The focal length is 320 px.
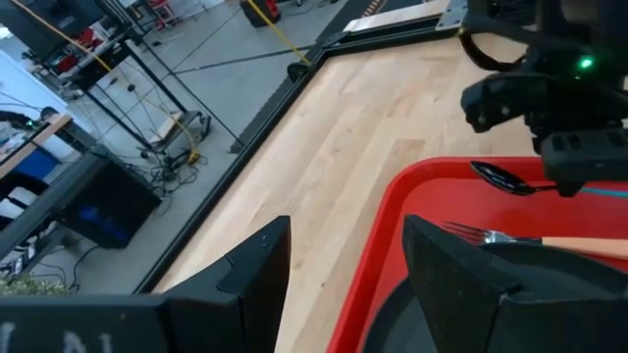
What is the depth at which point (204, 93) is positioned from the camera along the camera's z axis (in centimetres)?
367.1

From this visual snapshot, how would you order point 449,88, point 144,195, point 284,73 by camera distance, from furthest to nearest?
point 284,73 > point 144,195 > point 449,88

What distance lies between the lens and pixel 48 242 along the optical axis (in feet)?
7.979

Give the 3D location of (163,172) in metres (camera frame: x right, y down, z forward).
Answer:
(-1.305, -0.065, 2.700)

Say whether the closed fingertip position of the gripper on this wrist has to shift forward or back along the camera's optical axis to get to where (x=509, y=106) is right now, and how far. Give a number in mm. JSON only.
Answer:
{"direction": "forward", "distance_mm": 147}

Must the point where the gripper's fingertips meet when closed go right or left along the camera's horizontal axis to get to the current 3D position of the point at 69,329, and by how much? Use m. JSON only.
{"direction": "left", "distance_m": 0.039}

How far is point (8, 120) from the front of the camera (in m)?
2.332

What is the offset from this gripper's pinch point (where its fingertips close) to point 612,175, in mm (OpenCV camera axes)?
(180, -22, 91)

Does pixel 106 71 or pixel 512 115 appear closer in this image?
pixel 512 115

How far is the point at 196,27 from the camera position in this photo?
5.558 meters

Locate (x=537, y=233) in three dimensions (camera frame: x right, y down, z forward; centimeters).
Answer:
(22.6, 5.6, 32.2)

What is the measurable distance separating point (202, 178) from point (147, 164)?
828 mm

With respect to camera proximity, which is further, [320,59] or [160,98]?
[160,98]

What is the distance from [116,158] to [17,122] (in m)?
0.783

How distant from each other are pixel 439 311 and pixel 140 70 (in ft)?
11.760

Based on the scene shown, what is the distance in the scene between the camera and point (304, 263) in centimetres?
43.3

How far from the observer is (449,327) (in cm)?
7.5

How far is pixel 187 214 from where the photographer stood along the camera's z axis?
221.7cm

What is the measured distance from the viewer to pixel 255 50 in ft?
12.720

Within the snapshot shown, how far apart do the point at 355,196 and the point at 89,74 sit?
2750 millimetres

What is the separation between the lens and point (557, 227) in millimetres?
317

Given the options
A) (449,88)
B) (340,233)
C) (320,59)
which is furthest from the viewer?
(320,59)

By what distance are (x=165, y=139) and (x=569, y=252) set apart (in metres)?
3.085

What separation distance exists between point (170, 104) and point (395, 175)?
3.349 m

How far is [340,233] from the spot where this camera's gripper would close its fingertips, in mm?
334

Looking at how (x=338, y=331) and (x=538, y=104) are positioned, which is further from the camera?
(x=338, y=331)

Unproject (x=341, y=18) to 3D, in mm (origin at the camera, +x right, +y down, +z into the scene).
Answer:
(265, -1672, 3267)
